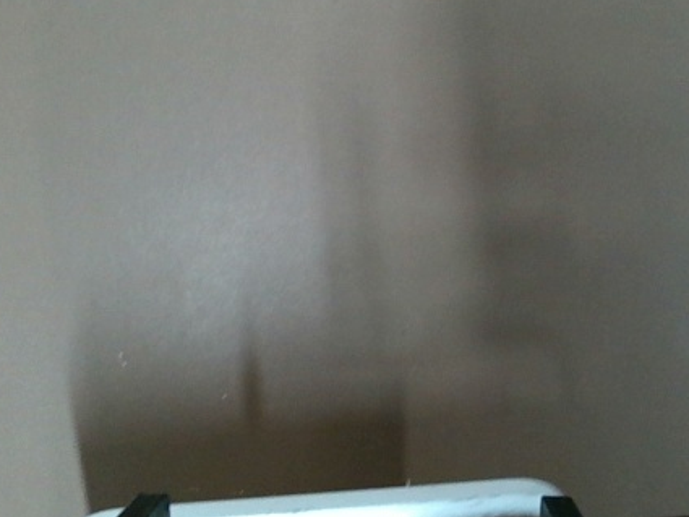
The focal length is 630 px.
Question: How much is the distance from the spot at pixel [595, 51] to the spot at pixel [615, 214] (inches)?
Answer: 3.3

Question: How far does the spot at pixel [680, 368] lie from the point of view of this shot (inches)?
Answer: 12.9

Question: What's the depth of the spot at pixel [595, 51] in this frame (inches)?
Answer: 12.3

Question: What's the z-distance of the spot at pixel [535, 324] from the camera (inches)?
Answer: 12.9

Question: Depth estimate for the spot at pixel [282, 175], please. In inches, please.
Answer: 12.8

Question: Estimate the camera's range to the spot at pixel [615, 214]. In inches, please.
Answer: 12.6

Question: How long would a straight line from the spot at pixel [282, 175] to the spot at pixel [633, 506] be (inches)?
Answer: 10.5

